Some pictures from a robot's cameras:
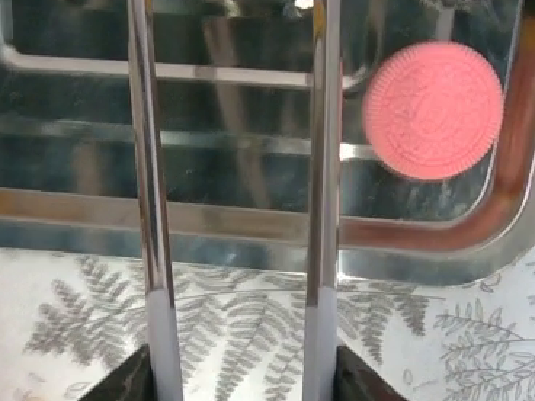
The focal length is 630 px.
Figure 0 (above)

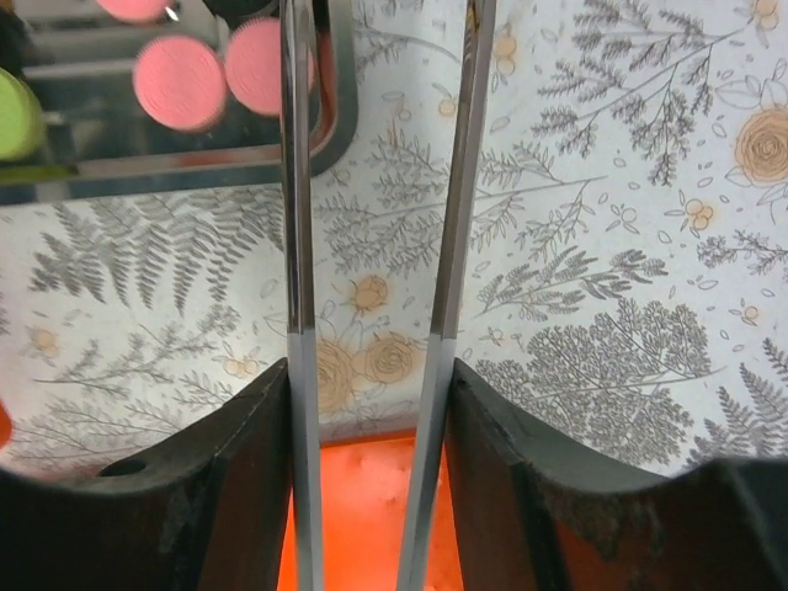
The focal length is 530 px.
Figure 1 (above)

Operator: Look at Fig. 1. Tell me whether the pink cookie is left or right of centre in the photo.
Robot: left
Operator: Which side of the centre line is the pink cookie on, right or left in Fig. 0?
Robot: right
